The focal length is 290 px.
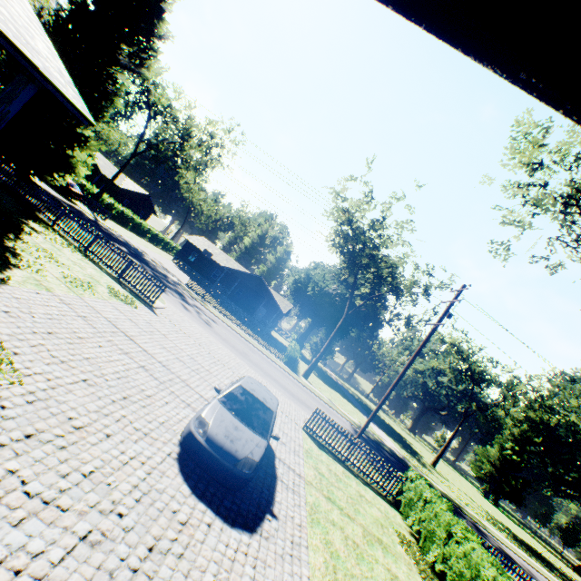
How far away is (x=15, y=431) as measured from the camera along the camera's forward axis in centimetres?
435

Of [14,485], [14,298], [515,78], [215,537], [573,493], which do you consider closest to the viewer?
[515,78]

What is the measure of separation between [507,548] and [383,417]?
41609mm

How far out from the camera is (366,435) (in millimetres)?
26109

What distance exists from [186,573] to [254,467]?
238cm

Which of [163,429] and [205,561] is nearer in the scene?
[205,561]

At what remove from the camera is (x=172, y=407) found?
796 cm

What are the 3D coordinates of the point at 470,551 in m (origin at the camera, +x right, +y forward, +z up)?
(5.68, 9.16, -8.23)

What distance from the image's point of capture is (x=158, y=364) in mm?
9766

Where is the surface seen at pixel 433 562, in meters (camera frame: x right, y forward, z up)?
(5.08, 10.31, -9.65)

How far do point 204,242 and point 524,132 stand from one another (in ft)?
155

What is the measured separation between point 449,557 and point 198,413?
10.8 meters

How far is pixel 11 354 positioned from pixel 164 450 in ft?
11.6

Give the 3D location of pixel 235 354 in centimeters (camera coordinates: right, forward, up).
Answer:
(-359, 1897, -418)

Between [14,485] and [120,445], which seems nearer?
[14,485]

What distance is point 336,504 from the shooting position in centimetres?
959

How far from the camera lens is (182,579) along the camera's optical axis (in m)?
4.10

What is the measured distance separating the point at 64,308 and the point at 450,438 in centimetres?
5033

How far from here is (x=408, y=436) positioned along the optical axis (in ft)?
219

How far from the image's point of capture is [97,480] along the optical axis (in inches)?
179

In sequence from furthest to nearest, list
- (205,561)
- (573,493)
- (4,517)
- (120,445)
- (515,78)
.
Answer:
(573,493), (120,445), (205,561), (4,517), (515,78)

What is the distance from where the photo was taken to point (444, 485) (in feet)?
106

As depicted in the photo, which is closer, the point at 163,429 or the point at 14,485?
the point at 14,485
